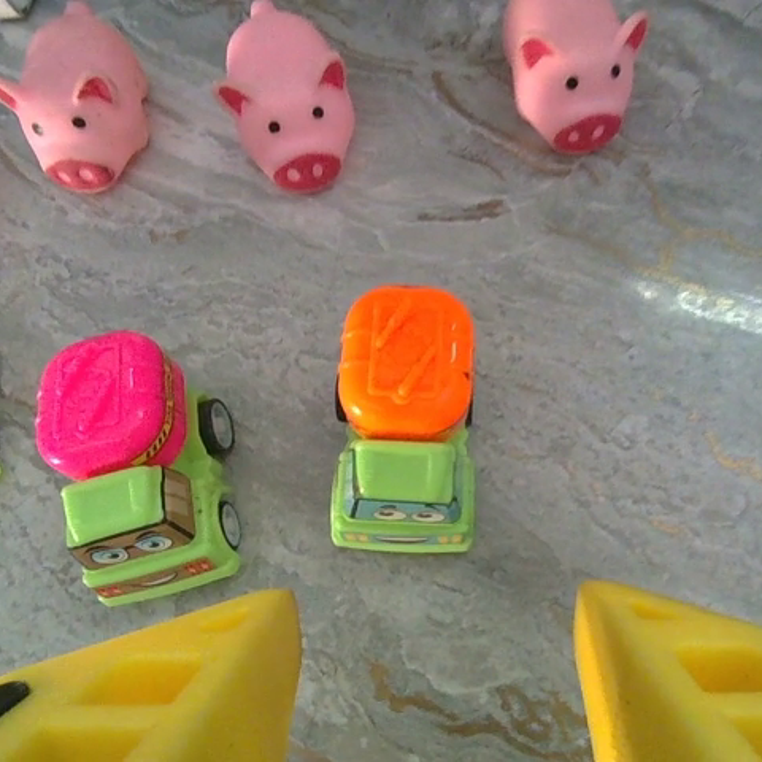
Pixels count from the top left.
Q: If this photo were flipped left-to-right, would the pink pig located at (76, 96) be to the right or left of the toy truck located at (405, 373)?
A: Right
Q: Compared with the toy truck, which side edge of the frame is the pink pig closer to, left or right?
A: Left
